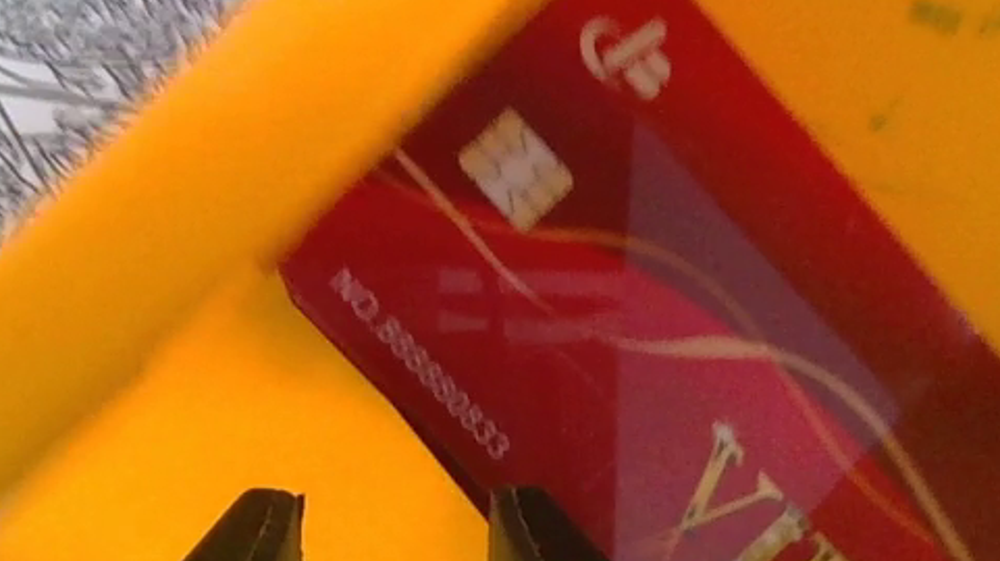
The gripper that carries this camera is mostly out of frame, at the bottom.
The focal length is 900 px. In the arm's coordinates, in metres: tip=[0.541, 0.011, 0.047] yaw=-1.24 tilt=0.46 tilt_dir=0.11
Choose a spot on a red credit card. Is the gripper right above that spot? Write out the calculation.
Red credit card: pixel (608, 277)
Where the gripper would land: (387, 463)
Error right in the image ≈ 0.023 m
Error up in the image ≈ 0.027 m
Image right, in the arm's axes = (cos(yaw), sin(yaw)) = (cos(-1.24), sin(-1.24)) = (0.325, -0.946)
Image up, in the arm's axes = (-sin(yaw), cos(yaw)) = (0.946, 0.325)
Move = error right × image right + error up × image up = 0.023 × (0.325, -0.946) + 0.027 × (0.946, 0.325) = (0.033, -0.013) m
Goal = tip + move = (0.541, 0.011) + (0.033, -0.013) = (0.574, -0.002) m
Distance to move = √(0.033² + (-0.013)²) = 0.035 m
Lined up (within 0.02 m)? 0.035 ≥ 0.02, so no
